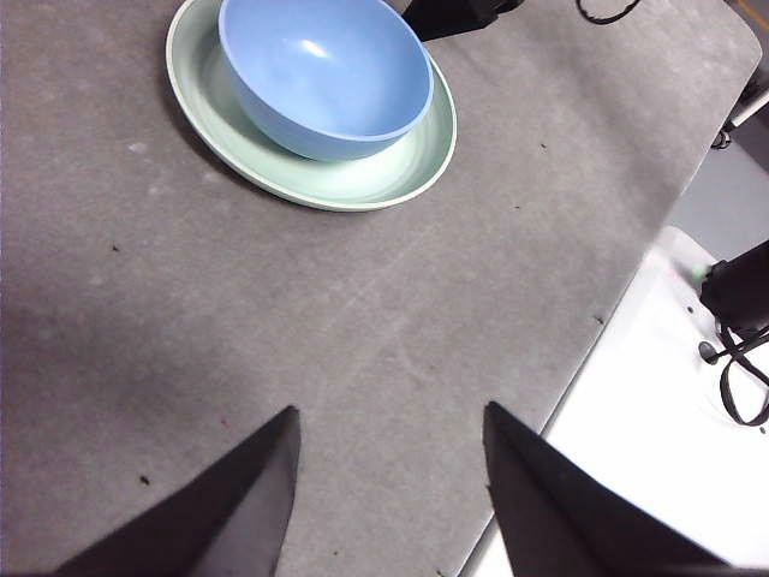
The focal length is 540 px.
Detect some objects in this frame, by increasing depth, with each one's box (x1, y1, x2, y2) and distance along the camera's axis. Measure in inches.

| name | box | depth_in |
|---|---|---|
| light green plate | [166, 0, 457, 212] | 15.3 |
| blue bowl | [219, 0, 434, 161] | 15.7 |

